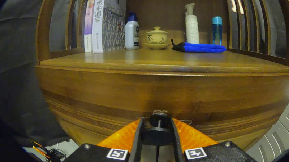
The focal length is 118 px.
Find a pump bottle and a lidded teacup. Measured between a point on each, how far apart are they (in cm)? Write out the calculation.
Pump bottle: pixel (192, 25), depth ≈ 35.6 cm
Lidded teacup: pixel (156, 37), depth ≈ 34.3 cm
Difference across the image ≈ 13.0 cm
Depth difference = 35.6 − 34.3 = 1.3 cm
Total distance = √(difference across the image² + depth difference²) = √(13.0² + 1.3²) = 13.1 cm
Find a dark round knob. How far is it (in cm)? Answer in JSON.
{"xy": [157, 129], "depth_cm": 11.0}
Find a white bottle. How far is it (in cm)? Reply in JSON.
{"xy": [132, 31], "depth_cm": 33.0}
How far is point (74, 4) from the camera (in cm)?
22.5
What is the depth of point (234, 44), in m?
0.378
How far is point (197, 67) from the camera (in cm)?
13.0
